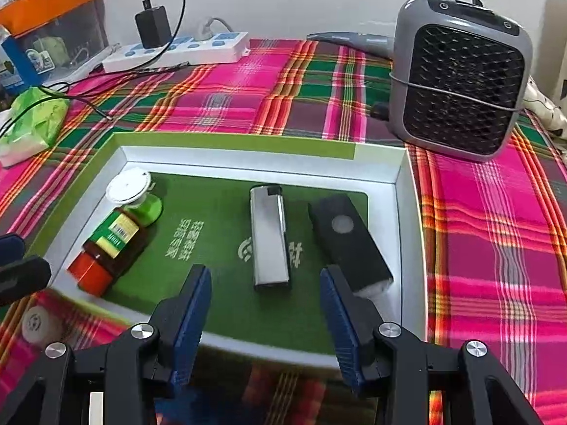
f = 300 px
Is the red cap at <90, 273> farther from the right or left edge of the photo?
right
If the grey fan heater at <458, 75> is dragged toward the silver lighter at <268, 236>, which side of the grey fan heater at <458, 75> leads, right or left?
left
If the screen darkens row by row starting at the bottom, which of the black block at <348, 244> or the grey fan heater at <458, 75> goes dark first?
the black block
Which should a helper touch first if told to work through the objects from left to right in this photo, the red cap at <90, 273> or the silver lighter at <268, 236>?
the red cap
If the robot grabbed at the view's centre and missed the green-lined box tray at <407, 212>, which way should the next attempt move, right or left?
right
